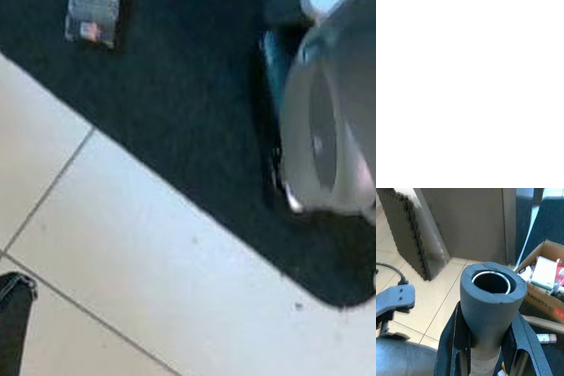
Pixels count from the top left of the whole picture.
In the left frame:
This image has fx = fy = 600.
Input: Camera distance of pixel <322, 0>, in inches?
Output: around 21.1 in
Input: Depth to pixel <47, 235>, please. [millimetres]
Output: around 673 mm
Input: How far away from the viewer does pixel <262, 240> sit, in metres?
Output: around 0.667 m
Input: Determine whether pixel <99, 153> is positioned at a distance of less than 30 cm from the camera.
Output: no
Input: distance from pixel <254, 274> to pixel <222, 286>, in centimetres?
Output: around 4.1 cm
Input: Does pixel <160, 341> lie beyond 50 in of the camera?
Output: no
